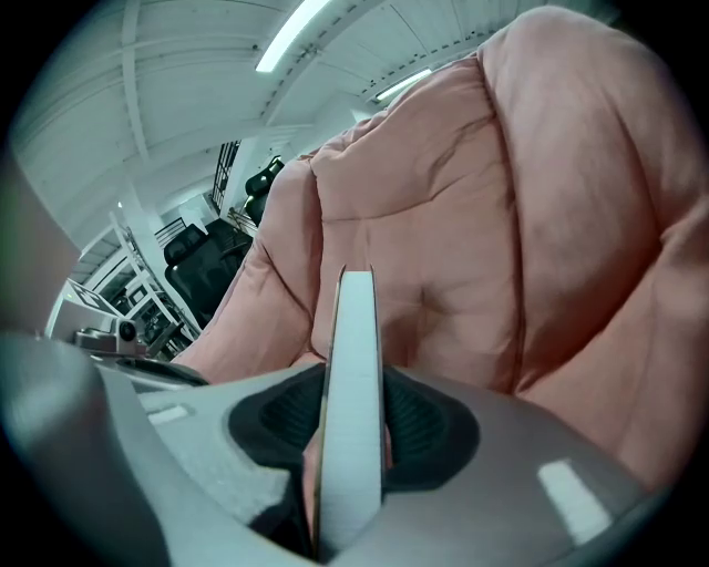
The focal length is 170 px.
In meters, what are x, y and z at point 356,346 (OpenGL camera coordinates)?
(0.000, -0.038, -0.100)

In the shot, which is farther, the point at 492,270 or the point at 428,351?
the point at 428,351

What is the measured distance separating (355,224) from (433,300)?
0.195 meters

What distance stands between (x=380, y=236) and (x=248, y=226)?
20.612ft

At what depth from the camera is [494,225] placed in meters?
0.136

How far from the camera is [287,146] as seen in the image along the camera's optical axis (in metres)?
3.518

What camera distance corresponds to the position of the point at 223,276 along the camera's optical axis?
1035 mm

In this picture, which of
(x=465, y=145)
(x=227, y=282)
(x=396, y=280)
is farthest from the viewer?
(x=227, y=282)

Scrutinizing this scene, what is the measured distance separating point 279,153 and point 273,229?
5243 millimetres

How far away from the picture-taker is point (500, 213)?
0.131 m

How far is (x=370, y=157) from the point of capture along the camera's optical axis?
0.216 m

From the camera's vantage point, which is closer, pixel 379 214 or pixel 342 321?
pixel 342 321

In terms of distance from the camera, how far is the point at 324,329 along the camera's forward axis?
0.340 metres

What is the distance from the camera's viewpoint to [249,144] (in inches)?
104.99

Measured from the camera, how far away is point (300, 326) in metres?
0.364

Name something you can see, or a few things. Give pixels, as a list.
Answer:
- pink backrest (531, 222)

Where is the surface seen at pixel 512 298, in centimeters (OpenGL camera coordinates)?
(14.6, -1.3, -12.3)

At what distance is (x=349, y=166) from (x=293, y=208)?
17.5 cm
